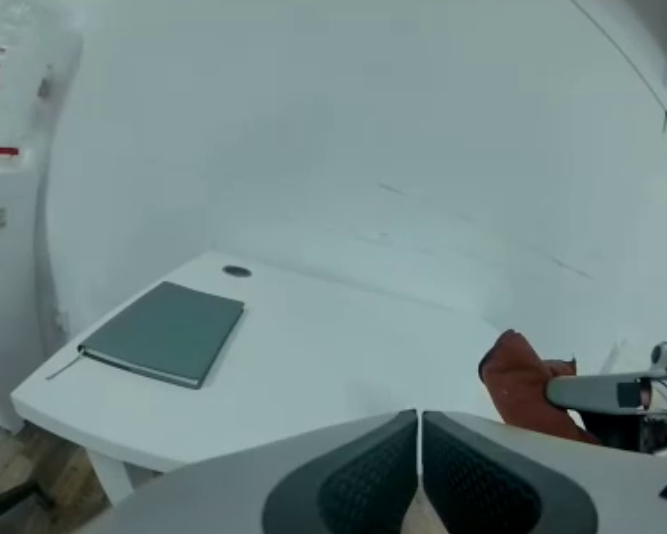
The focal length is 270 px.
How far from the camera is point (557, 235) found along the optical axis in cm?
84.2

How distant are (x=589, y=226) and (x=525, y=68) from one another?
742mm

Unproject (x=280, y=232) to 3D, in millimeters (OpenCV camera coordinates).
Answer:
(-158, -102, 823)

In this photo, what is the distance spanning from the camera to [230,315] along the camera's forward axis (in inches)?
18.38

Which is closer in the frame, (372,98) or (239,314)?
(239,314)

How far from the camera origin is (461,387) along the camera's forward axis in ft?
1.37

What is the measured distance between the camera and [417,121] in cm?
76.4

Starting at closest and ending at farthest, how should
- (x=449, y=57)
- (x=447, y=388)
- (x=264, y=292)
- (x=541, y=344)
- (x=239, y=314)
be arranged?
(x=447, y=388), (x=239, y=314), (x=264, y=292), (x=449, y=57), (x=541, y=344)

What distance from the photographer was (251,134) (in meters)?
0.77

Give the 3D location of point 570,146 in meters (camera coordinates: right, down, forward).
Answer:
(0.910, -0.529, 0.768)

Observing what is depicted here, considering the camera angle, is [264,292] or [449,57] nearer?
[264,292]

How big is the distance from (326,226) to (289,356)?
48.5cm

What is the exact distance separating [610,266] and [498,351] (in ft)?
4.51

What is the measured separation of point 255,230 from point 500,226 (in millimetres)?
817

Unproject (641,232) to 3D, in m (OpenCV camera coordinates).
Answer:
(1.624, -0.242, 0.841)

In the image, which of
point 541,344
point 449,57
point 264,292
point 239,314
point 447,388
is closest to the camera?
point 447,388

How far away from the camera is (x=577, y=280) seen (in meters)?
0.89

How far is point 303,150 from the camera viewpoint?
0.78 m

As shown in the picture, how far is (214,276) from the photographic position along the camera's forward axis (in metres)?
0.63

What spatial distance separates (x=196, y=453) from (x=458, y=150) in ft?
3.10

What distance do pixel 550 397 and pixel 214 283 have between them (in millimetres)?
616

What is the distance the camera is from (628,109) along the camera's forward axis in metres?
0.71

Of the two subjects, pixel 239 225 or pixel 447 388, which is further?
pixel 239 225
